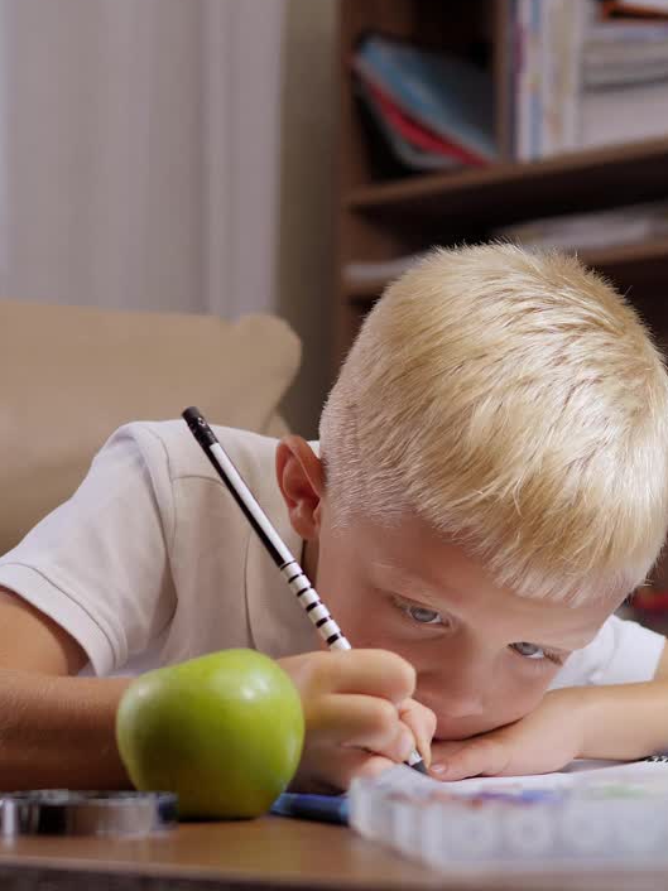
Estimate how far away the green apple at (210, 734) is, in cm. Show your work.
Endpoints: (116, 733), (305, 733)
True size ≈ 8.8 cm
Size in pixels = 305 − 116 = 189 px
Focal length ≈ 1570 px
Depth = focal length × true size ÷ size in pixels = 1570 × 8.8 ÷ 189 = 73.1 cm
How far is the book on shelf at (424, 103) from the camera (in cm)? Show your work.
Endpoints: (360, 97), (494, 97)
True size ≈ 23.2 cm
Size in pixels = 494 − 360 = 134 px
Depth = focal length × true size ÷ size in pixels = 1570 × 23.2 ÷ 134 = 271.8 cm
